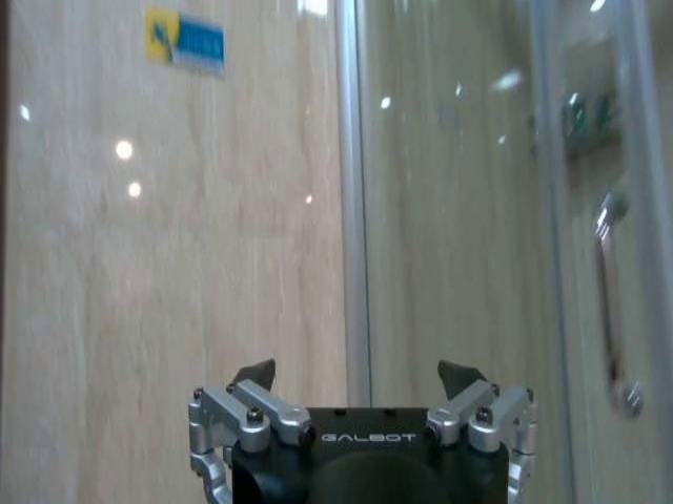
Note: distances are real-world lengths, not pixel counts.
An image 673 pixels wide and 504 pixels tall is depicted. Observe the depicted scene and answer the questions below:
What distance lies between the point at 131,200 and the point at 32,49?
7.31 inches

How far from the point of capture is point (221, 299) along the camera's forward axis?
0.547 m

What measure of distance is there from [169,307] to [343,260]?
30.3 centimetres

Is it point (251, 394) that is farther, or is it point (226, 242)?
point (226, 242)

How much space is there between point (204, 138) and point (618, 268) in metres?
0.554

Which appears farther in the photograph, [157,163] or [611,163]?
[157,163]

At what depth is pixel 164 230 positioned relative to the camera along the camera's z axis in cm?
51.6

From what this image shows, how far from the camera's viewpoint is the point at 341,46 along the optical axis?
68.1 centimetres

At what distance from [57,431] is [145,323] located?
0.455ft

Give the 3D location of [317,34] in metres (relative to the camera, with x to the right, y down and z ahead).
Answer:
(-0.044, -0.330, 0.672)

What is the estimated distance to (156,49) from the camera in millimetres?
530

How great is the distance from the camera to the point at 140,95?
1.689 ft

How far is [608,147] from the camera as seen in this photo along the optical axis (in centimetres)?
32.0

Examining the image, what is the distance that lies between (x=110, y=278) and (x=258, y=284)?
0.689 feet

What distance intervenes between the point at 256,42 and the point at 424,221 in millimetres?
382

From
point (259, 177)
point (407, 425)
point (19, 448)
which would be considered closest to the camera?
point (407, 425)

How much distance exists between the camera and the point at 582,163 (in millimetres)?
332

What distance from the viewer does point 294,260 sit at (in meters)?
0.613

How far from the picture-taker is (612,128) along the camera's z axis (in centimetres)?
31.8

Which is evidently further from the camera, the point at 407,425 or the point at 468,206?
the point at 468,206

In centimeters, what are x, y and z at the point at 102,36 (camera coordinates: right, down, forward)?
(-34.7, -24.3, 49.8)

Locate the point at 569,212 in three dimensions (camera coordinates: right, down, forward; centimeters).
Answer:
(22.7, -3.3, 33.5)

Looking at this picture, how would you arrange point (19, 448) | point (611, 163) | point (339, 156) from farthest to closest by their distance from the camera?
point (339, 156), point (19, 448), point (611, 163)
